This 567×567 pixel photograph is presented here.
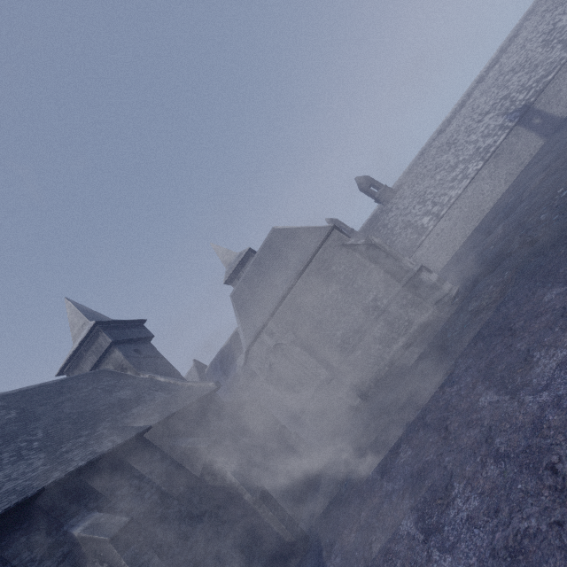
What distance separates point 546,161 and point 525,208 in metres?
6.84

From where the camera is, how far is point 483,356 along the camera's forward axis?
823 cm

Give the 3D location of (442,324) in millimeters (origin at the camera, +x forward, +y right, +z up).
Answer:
(13805, 7744, -2006)

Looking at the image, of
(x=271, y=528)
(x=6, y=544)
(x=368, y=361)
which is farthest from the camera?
(x=368, y=361)

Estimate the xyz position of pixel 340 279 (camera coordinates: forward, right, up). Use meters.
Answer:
(17.08, 3.44, 0.24)

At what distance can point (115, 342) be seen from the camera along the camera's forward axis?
1766cm

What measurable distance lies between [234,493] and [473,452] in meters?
8.38

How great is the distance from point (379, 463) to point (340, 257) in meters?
10.7

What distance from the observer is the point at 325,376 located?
54.3ft

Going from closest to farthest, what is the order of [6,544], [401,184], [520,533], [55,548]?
[520,533]
[6,544]
[55,548]
[401,184]

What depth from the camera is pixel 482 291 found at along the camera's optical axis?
476 inches

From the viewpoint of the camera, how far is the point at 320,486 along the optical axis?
513 inches

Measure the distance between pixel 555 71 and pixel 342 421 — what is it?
33.7 metres

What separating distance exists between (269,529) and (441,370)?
27.0ft

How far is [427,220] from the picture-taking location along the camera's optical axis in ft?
87.5

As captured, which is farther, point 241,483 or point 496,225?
point 496,225

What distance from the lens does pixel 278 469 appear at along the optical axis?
14.0 m

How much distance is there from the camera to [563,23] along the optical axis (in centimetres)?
2628

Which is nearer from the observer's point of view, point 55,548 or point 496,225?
point 55,548

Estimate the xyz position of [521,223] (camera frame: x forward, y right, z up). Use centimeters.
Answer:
(1394, 1169, 294)

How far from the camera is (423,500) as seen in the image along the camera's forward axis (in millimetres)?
6188

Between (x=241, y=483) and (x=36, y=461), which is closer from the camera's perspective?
(x=36, y=461)

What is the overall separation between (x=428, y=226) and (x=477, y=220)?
397 cm
